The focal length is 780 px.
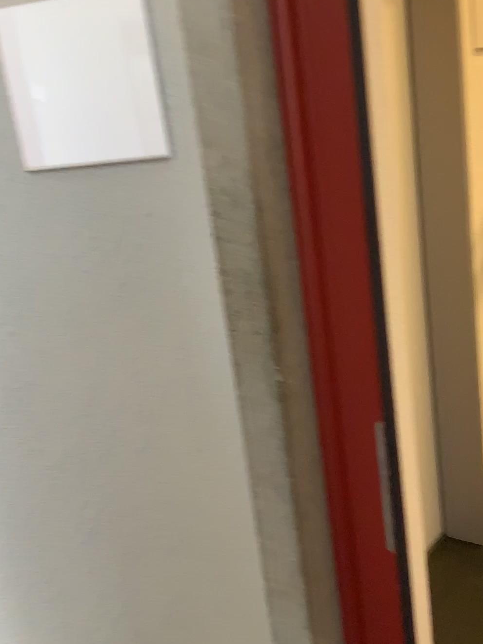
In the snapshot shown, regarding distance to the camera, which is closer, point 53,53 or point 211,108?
point 211,108

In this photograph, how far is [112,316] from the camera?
111 cm

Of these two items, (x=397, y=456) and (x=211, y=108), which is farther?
(x=397, y=456)

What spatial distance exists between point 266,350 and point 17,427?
0.44 meters

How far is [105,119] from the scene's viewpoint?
1.01 meters

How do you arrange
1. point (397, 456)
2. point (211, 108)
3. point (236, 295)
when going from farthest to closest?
point (397, 456)
point (236, 295)
point (211, 108)

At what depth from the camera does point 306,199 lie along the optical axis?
1.04 metres

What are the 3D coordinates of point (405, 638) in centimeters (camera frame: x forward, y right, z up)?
(128, 27, -52)

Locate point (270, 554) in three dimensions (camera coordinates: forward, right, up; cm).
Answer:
(112, 4, -33)

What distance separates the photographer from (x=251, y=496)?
1092 millimetres

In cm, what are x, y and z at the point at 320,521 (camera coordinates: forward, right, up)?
(116, 12, -30)

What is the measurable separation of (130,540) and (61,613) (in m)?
0.21

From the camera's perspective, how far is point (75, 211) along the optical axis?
107 cm

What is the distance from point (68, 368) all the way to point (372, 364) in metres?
0.44

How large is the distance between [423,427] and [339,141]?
1677mm

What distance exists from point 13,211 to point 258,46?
0.41 meters

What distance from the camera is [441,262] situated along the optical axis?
7.78 feet

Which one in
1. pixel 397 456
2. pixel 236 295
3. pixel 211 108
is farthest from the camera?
pixel 397 456

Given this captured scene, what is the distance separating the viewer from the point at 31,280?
113 cm

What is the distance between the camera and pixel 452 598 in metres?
2.35

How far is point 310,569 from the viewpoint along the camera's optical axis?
1.15 m

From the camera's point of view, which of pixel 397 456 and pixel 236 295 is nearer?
pixel 236 295

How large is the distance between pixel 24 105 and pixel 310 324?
0.48 m
